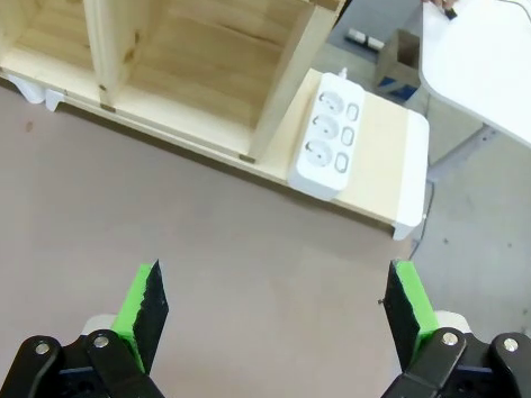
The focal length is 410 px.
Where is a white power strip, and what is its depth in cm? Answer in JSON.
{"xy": [320, 172], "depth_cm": 49.0}
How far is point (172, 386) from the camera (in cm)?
42.4
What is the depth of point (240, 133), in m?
0.513
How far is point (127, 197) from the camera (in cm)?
51.1
